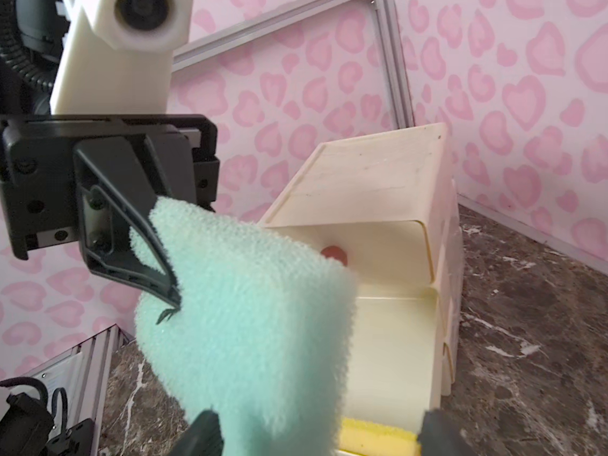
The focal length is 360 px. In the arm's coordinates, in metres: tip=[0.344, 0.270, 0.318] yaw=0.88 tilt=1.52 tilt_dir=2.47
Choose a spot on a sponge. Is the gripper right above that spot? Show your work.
Sponge: pixel (247, 354)
Going straight down, the gripper lands at: (319, 429)
Error right in the image ≈ -0.016 m
Error up in the image ≈ 0.015 m
Image right, in the arm's axes = (cos(yaw), sin(yaw)) = (cos(0.88), sin(0.88)) = (0.637, 0.771)
Image up, in the arm's axes = (-sin(yaw), cos(yaw)) = (-0.771, 0.637)
Move = error right × image right + error up × image up = -0.016 × (0.637, 0.771) + 0.015 × (-0.771, 0.637) = (-0.022, -0.003) m
New position = tip + move = (0.344, 0.270) + (-0.022, -0.003) = (0.322, 0.267) m
Length of the move = √((-0.022)² + (-0.003)²) = 0.022 m
Lined up (within 0.02 m)? 0.022 ≥ 0.02, so no
